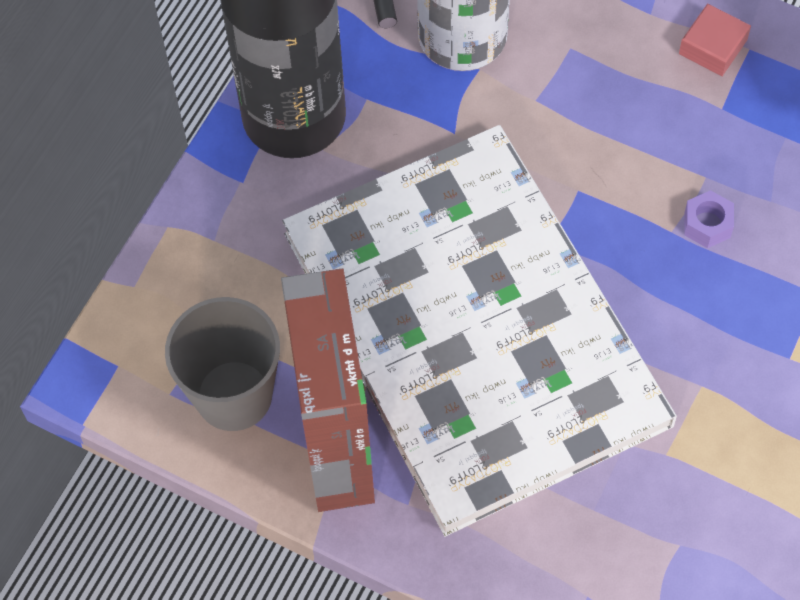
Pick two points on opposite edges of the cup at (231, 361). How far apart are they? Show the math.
Real size ≈ 8.6 cm
Endpoints: (190, 308), (268, 408)
Size in the image = √((268 − 190)² + (408 − 308)²) = 127 px
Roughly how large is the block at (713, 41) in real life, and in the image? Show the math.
Real size ≈ 4.2 cm
Endpoints: (701, 65), (728, 14)
Size in the image = √((728 − 701)² + (65 − 14)²) = 58 px
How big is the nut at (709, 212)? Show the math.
Real size ≈ 4.0 cm
Endpoints: (709, 191), (709, 247)
Size in the image = 247 − 191 = 56 px
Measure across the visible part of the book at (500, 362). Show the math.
Real size ≈ 25.0 cm
Endpoints: (398, 170), (562, 479)
Size in the image = √((562 − 398)² + (479 − 170)²) = 350 px
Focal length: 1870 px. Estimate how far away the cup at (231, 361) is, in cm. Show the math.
Distance from the camera = focal length × real size ÷ size in the image = 1870 × 8.6 ÷ 127 = 126.6 cm
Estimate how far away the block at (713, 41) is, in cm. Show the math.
Distance from the camera = focal length × real size ÷ size in the image = 1870 × 4.2 ÷ 58 = 135.4 cm
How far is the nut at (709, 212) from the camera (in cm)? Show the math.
Distance from the camera = focal length × real size ÷ size in the image = 1870 × 4.0 ÷ 56 = 133.6 cm
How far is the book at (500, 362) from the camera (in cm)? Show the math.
Distance from the camera = focal length × real size ÷ size in the image = 1870 × 25.0 ÷ 350 = 133.6 cm
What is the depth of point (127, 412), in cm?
125.7
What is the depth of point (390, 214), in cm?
129.7
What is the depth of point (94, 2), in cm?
176.5
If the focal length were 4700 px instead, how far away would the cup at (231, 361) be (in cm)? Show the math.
Distance from the camera = focal length × real size ÷ size in the image = 4700 × 8.6 ÷ 127 = 318.3 cm
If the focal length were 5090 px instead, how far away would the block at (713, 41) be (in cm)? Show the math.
Distance from the camera = focal length × real size ÷ size in the image = 5090 × 4.2 ÷ 58 = 368.6 cm
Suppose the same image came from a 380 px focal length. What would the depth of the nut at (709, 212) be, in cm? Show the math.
Distance from the camera = focal length × real size ÷ size in the image = 380 × 4.0 ÷ 56 = 27.1 cm
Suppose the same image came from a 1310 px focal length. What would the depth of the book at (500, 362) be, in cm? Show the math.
Distance from the camera = focal length × real size ÷ size in the image = 1310 × 25.0 ÷ 350 = 93.6 cm
